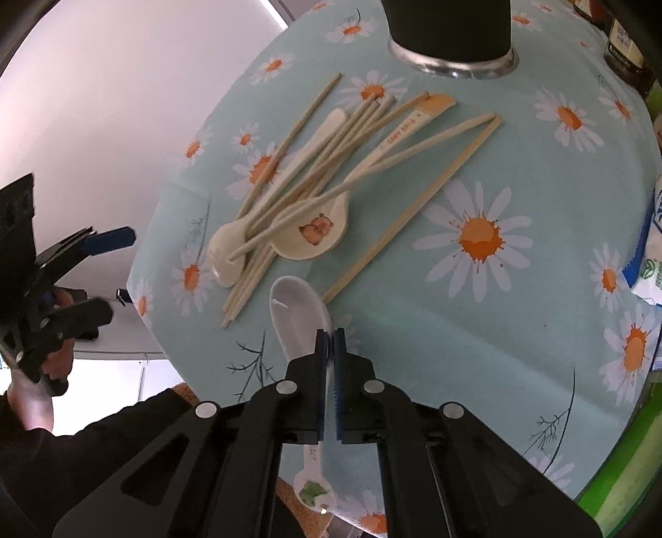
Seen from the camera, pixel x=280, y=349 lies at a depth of 14.9 centimetres.
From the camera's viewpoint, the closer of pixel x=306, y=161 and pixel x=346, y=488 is pixel x=346, y=488.
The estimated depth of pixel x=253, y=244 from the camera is 14.2 centimetres.
